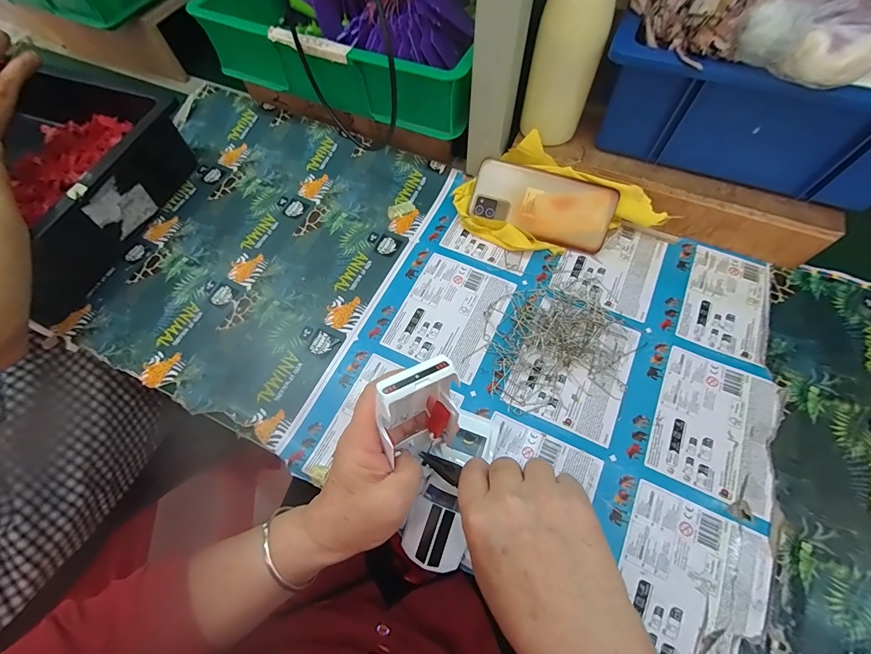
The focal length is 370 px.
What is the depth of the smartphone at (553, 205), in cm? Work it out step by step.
Opposite edges: (473, 187), (609, 224)
Physical size parallel to the image plane ≈ 16.8 cm
Size in the image = √((609 - 473)² + (224 - 187)²) = 141 px
Distance from the camera = focal length · physical size / size in the image = 370 · 16.8 / 141 = 44.1 cm
